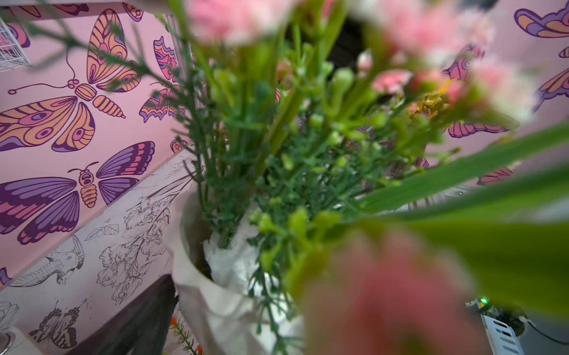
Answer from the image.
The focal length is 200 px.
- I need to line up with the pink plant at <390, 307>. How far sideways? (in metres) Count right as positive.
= +0.03
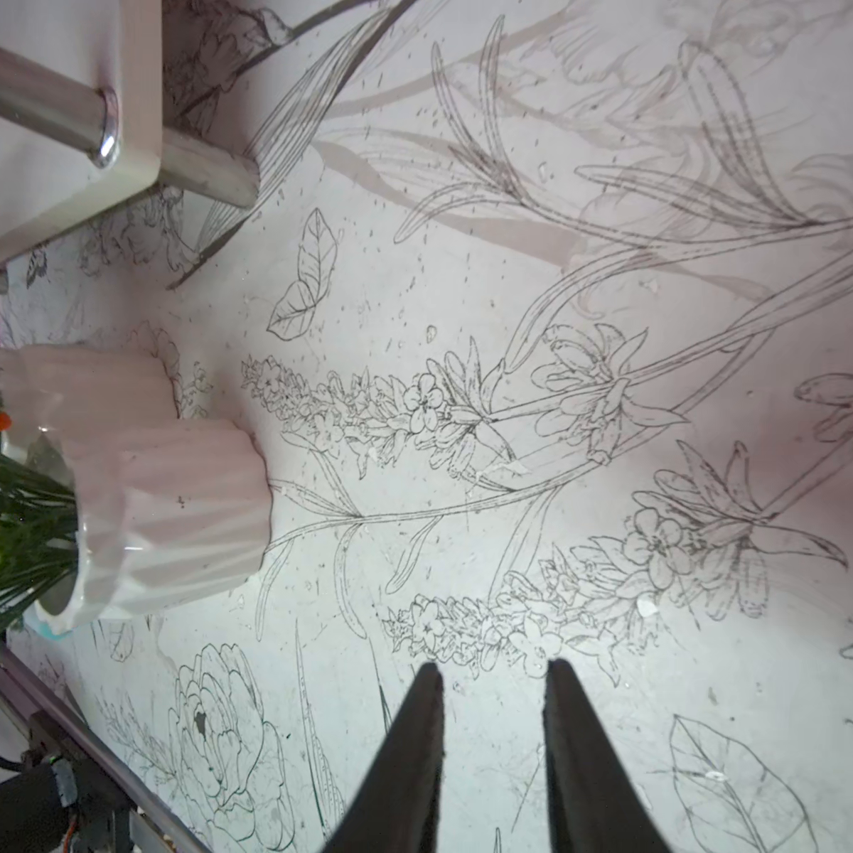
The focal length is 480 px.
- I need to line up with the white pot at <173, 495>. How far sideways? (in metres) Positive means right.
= -0.15
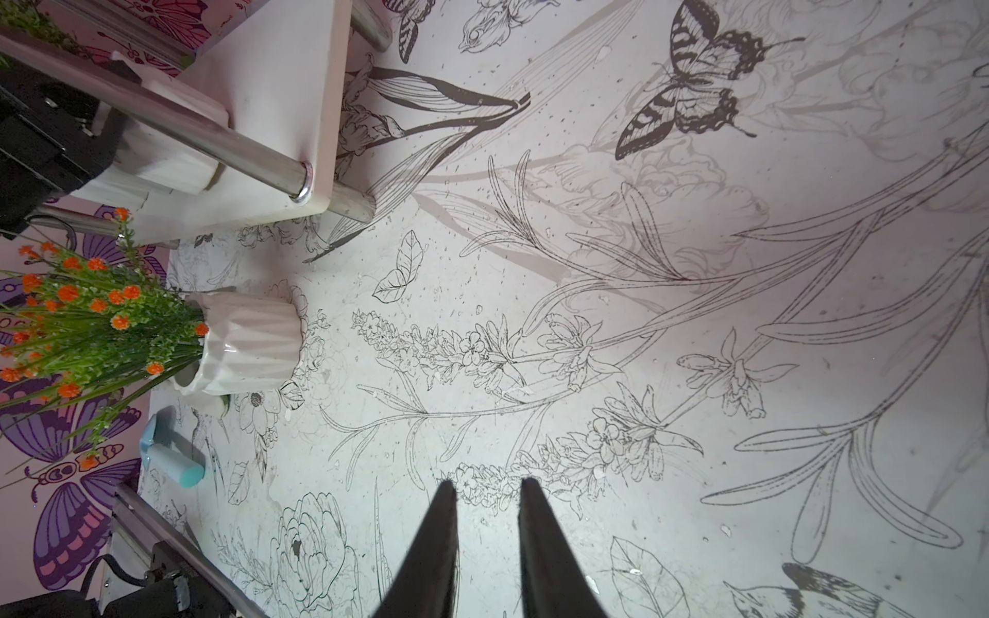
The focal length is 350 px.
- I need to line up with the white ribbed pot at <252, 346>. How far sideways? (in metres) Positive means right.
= -0.21
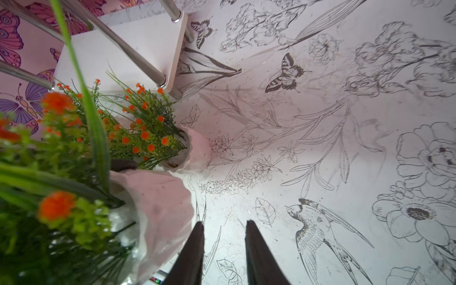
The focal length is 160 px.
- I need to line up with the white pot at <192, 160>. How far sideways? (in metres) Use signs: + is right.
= -0.06
